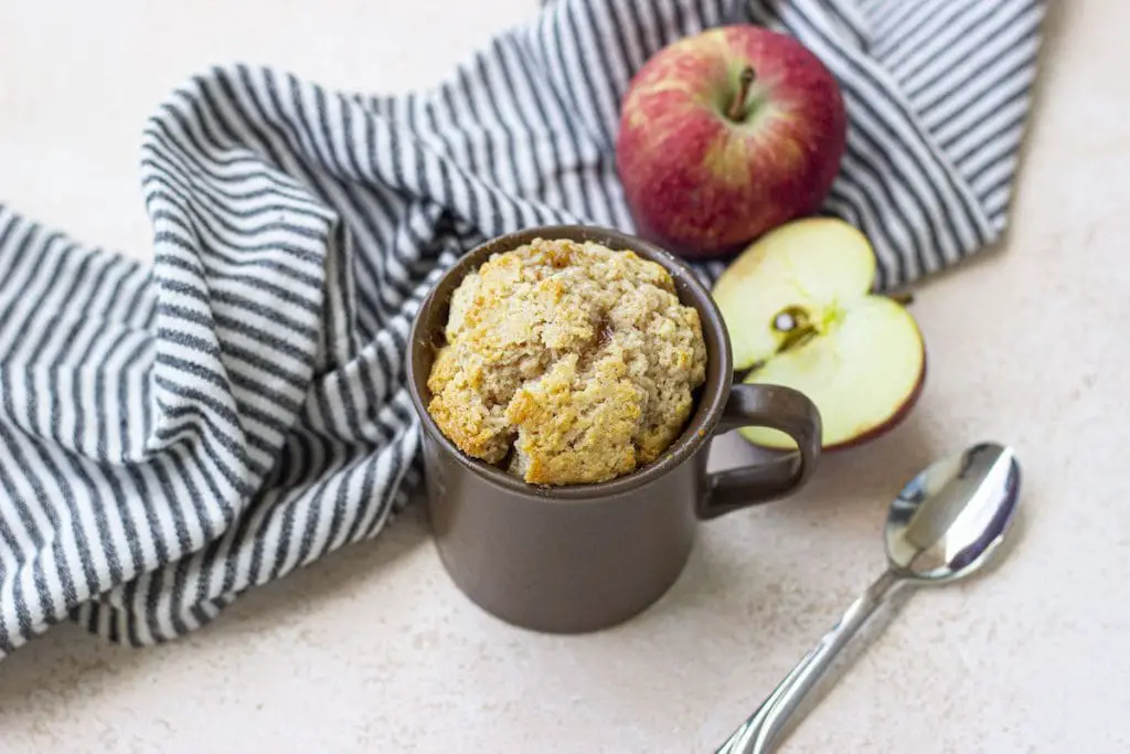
Width of the whole red apple at (726,138) please.
Answer:
7.4 cm
For the golden brown crust and the spoon bowl at (952,514), whose distance to the camera is larger?
Answer:
the spoon bowl
Before I do anything, I need to know how wide the golden brown crust is.
Answer:
7.0 cm
